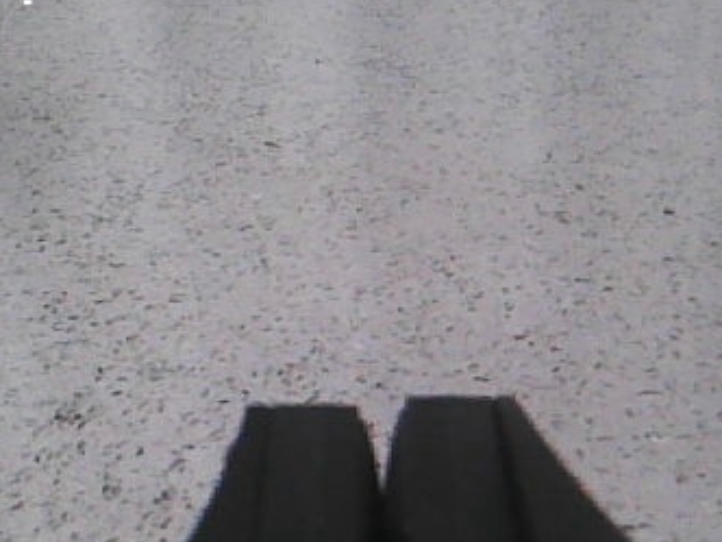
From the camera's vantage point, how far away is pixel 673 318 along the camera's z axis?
0.262 metres

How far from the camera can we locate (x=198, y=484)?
8.79 inches

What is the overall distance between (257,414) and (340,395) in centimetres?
14.0

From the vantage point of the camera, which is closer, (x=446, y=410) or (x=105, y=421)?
(x=446, y=410)

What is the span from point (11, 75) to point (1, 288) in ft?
0.506

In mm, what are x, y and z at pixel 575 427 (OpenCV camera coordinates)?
(46, 33, 232)

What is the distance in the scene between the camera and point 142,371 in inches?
10.01

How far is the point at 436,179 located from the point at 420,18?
0.142 metres

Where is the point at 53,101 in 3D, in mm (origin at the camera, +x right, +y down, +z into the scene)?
(-112, -62, 387)

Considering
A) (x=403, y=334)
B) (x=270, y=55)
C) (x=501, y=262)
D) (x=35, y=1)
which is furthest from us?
(x=35, y=1)

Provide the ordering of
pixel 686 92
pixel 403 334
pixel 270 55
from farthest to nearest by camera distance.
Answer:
pixel 270 55 > pixel 686 92 > pixel 403 334

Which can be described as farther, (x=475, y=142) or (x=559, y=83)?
(x=559, y=83)

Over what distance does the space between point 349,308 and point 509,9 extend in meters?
0.223

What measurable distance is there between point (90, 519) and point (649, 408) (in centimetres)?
11.9

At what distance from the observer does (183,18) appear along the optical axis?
0.458m

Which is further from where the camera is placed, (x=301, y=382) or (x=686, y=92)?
(x=686, y=92)

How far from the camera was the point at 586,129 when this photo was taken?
0.349 metres

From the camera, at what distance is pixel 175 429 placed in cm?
23.6

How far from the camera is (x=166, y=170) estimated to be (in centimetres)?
33.8

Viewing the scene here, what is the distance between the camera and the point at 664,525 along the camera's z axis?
0.684 feet

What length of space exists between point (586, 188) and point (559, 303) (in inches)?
2.36

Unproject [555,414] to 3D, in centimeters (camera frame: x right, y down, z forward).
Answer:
(4.2, 3.1, 23.5)

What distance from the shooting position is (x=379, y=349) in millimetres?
257
